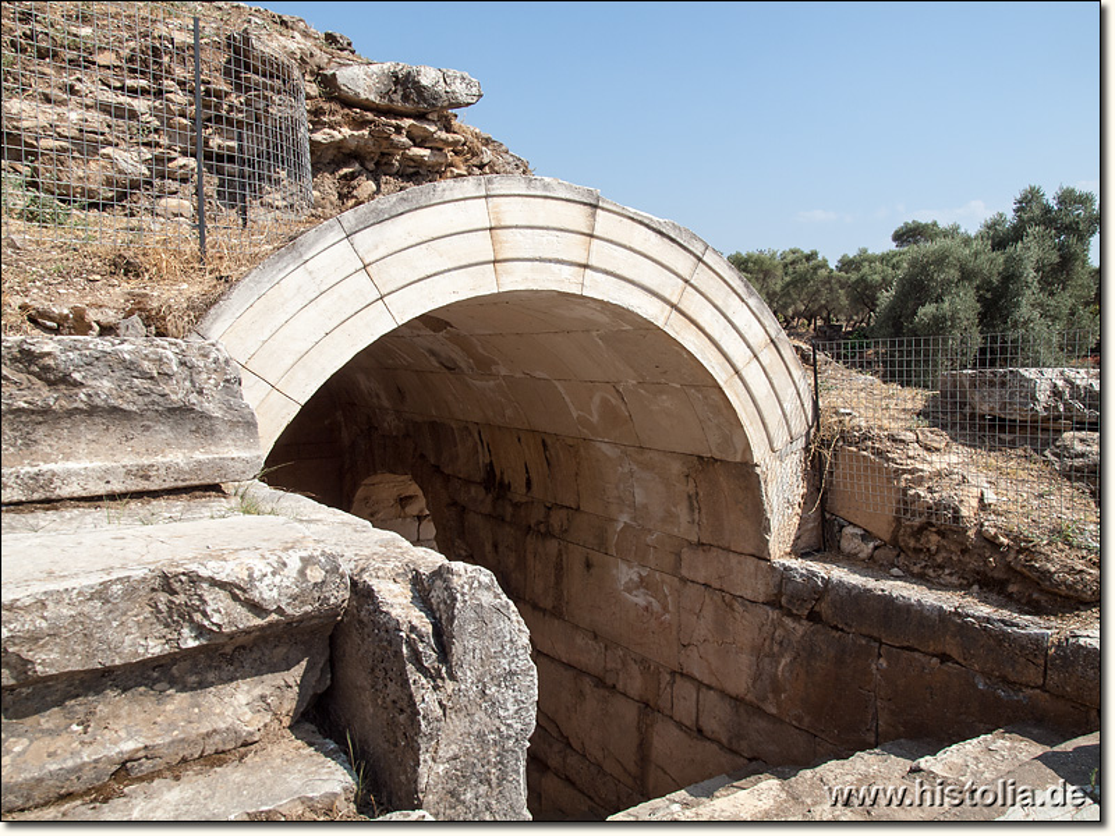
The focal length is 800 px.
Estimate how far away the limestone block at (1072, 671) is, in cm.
395.9
